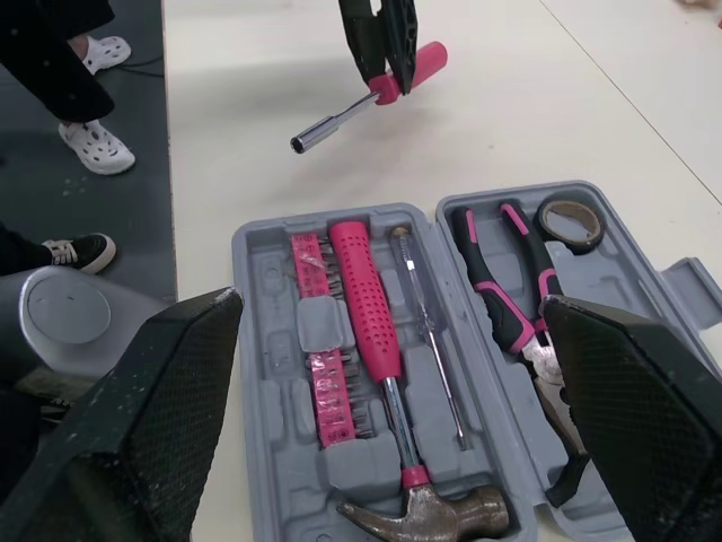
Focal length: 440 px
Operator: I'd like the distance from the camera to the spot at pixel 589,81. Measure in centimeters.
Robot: 39.7cm
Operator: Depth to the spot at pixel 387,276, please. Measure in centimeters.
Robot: 26.4cm
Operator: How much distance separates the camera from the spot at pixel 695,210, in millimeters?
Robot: 317mm
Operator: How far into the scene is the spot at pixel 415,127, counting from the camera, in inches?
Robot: 13.9in
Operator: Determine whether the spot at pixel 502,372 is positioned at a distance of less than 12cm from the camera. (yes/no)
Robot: No
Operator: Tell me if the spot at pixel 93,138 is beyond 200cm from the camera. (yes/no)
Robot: No
